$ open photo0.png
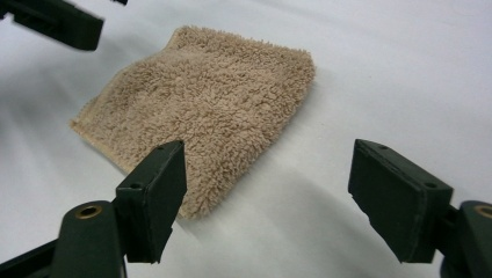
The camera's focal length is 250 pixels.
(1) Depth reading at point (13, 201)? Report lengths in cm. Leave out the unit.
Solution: 17.0
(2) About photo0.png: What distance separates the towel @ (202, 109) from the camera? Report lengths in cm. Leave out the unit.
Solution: 16.0
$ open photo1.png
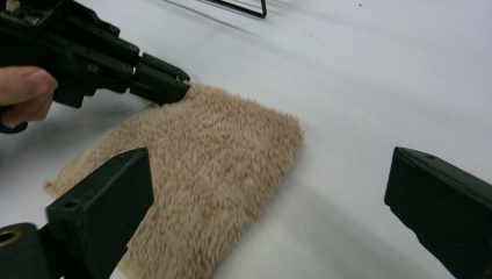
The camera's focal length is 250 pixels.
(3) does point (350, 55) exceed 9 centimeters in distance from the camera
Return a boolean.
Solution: True
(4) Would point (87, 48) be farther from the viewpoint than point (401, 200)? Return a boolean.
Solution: True
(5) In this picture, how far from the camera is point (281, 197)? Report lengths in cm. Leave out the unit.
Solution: 15.2
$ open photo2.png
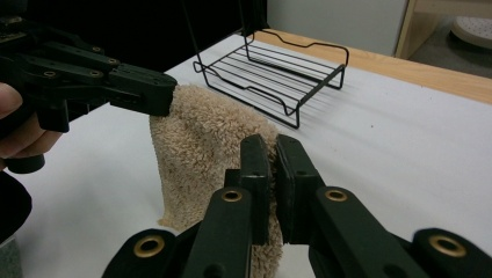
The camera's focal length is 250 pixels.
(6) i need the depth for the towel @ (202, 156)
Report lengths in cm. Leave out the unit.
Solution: 15.7
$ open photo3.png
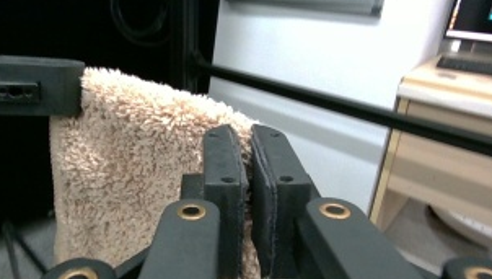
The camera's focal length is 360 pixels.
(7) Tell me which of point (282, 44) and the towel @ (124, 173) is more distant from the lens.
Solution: point (282, 44)
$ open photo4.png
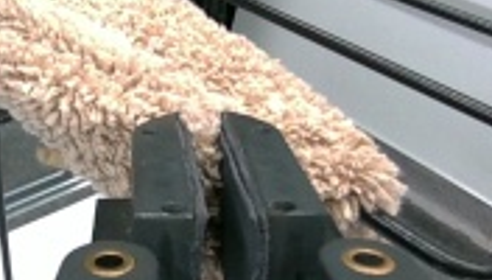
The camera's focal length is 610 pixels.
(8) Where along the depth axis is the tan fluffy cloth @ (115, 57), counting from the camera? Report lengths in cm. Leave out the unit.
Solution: 12.0
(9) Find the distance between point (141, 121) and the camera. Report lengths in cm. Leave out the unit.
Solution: 10.5
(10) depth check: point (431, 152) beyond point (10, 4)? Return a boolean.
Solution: True
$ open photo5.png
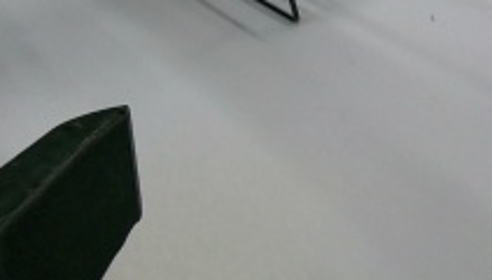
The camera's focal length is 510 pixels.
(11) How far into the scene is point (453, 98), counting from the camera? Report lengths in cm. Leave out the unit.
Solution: 27.0
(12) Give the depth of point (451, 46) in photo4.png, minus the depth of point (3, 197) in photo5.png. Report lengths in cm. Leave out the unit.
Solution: 132.6
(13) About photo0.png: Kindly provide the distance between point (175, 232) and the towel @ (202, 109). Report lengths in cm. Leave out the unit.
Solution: 7.4
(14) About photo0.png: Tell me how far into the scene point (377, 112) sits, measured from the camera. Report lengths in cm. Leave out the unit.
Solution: 15.4
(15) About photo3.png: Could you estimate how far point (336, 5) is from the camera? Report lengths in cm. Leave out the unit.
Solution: 118.8
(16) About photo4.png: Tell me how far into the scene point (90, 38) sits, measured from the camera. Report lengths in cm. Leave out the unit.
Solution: 12.3
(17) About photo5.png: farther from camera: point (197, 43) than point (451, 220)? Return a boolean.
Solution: True
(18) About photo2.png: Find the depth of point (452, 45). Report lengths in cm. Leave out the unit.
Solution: 147.0
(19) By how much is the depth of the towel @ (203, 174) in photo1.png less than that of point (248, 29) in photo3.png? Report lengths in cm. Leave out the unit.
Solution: 130.1
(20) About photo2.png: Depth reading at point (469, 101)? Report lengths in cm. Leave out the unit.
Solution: 31.8
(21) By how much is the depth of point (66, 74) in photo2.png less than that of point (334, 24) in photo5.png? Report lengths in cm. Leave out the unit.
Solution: 18.8
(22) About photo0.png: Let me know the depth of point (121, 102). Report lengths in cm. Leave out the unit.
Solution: 18.1
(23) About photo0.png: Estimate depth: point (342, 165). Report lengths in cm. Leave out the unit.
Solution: 14.0
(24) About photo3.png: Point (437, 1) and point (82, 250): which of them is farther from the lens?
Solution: point (437, 1)
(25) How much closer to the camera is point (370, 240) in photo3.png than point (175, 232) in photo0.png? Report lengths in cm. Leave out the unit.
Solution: 7.3
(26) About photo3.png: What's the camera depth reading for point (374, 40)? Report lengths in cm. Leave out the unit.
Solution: 117.6
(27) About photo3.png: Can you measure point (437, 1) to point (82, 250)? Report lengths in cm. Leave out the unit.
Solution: 140.7
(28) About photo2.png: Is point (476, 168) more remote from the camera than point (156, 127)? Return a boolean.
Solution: True
